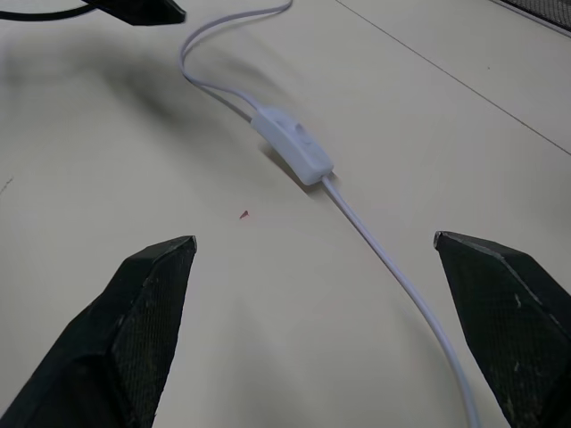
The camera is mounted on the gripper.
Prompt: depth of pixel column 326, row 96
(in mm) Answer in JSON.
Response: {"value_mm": 285}

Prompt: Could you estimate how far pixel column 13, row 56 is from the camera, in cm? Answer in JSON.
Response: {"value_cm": 29.4}

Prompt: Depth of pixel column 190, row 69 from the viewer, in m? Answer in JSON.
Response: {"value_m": 0.299}

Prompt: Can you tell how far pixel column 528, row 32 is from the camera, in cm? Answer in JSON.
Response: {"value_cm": 36.6}

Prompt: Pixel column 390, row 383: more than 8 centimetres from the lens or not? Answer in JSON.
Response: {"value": true}

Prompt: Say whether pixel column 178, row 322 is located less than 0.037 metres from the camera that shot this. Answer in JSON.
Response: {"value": false}

